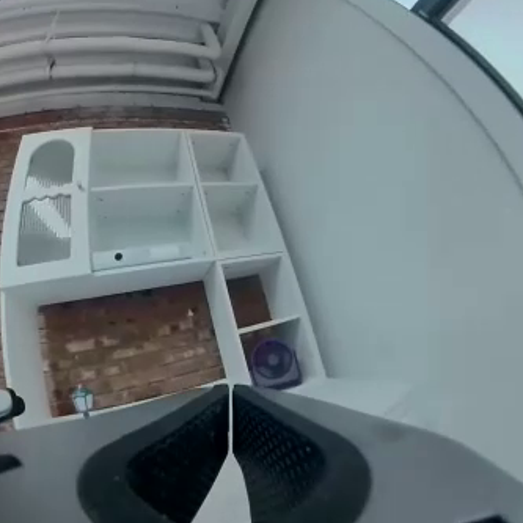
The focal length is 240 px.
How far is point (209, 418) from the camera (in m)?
0.088
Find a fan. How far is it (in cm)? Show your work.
Location: (274, 363)
Opposite edges: (249, 368), (297, 358)
Span in the image = √((297 − 249)² + (368 − 358)²) = 49 px
Physical span ≈ 17.3 cm
Distance = focal length × physical span / span in the image = 240 × 17.3 / 49 = 84.7 cm
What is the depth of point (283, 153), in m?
1.085
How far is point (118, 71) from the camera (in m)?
1.118
